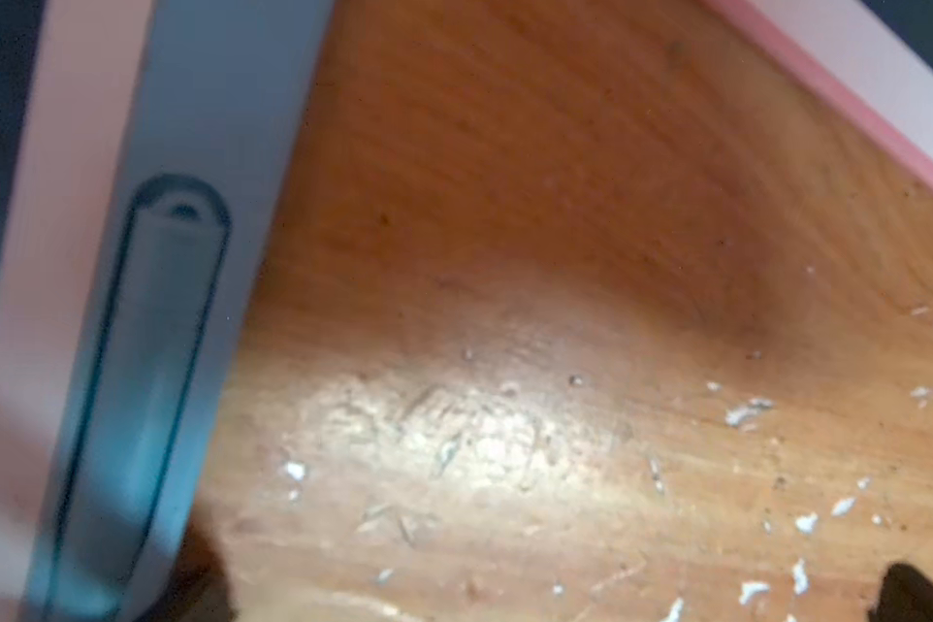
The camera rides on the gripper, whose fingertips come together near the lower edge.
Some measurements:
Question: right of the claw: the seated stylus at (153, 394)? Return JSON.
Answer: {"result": false}

